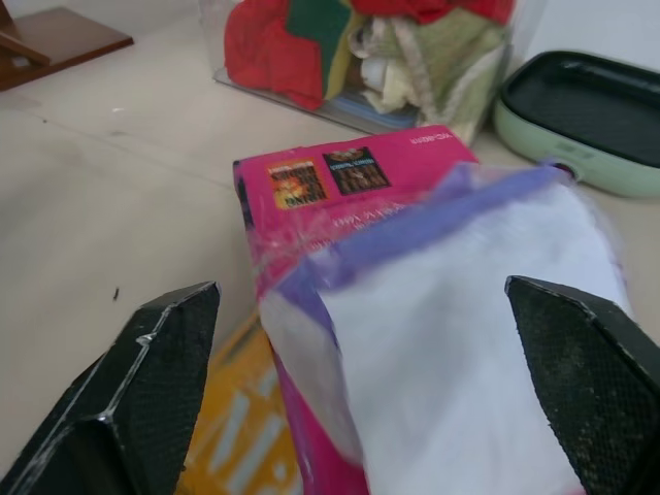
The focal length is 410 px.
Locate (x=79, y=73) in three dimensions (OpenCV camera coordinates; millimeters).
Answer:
(-271, -193, 443)

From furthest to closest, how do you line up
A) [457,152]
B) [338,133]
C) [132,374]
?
[338,133] → [457,152] → [132,374]

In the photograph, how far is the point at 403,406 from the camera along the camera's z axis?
0.120 m

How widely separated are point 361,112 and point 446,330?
0.287 meters

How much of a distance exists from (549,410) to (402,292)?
0.054m

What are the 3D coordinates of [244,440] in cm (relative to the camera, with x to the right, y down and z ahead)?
(-3.5, 8.4, 17.7)

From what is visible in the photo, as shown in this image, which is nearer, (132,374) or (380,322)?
(132,374)

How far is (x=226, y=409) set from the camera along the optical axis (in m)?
0.186

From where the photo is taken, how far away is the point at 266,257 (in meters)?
0.215

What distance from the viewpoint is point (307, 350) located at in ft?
0.450

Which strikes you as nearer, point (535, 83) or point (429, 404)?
point (429, 404)

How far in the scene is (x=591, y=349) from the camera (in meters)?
0.069

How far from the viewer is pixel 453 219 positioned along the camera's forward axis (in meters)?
0.145

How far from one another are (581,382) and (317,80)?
13.68 inches

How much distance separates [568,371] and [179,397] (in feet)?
0.237

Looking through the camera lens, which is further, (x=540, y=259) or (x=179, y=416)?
(x=540, y=259)

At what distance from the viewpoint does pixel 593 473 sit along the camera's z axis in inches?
2.69

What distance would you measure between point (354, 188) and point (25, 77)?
40.4cm

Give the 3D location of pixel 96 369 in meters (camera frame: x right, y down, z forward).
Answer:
(-0.035, 0.019, 0.062)

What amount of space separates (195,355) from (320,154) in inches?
8.12

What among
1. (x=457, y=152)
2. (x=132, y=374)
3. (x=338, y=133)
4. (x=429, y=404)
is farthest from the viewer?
(x=338, y=133)

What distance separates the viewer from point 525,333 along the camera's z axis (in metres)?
0.091

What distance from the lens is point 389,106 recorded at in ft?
1.150
